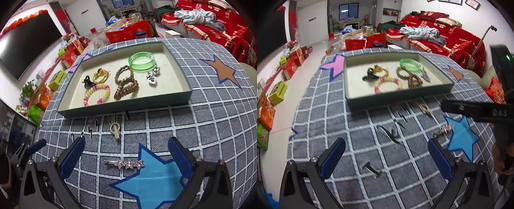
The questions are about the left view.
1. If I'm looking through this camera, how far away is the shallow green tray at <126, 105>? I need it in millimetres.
170 mm from the camera.
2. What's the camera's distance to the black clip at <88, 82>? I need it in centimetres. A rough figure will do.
24 cm.
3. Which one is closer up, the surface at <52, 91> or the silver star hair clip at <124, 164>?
The closer one is the silver star hair clip at <124, 164>.
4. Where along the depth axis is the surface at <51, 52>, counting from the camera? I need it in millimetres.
1591 mm from the camera.
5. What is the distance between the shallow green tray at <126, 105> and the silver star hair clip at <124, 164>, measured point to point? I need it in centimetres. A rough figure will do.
About 10 cm.
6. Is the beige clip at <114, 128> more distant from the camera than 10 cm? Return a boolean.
True
